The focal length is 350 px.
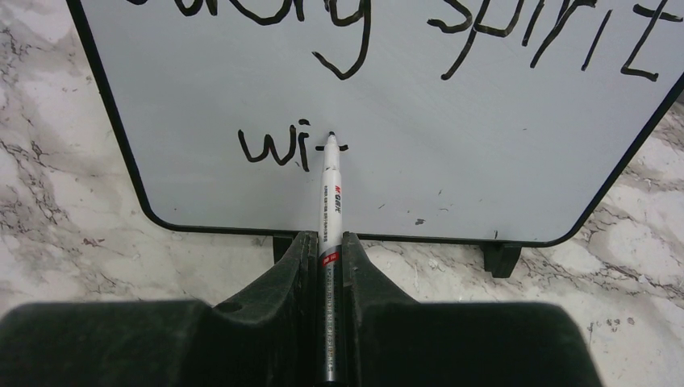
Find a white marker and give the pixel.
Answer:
(330, 193)

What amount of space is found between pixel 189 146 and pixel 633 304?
34.9 centimetres

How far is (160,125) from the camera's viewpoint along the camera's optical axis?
186 mm

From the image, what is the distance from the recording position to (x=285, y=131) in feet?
0.630

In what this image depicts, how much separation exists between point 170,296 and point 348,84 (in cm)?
19.0

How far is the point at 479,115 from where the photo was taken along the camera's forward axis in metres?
0.189

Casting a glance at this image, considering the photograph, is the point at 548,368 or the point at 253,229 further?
the point at 253,229

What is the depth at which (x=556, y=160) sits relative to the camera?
0.209 m

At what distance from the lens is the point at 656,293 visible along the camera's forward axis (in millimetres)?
282

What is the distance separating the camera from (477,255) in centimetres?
27.6

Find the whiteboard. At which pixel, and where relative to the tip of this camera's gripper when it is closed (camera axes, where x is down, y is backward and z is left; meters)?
[484, 121], offset (-0.060, -0.042, -0.082)

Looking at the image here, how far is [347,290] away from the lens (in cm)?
8.5

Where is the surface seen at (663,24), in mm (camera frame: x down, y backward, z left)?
(-79, -161, -148)

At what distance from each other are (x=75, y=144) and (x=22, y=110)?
0.051 metres

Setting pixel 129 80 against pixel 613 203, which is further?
pixel 613 203

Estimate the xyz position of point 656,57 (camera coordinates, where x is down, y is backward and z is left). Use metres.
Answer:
(-0.068, -0.170, -0.154)

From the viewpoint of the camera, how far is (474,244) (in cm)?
25.6

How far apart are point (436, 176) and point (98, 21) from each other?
18.8 centimetres
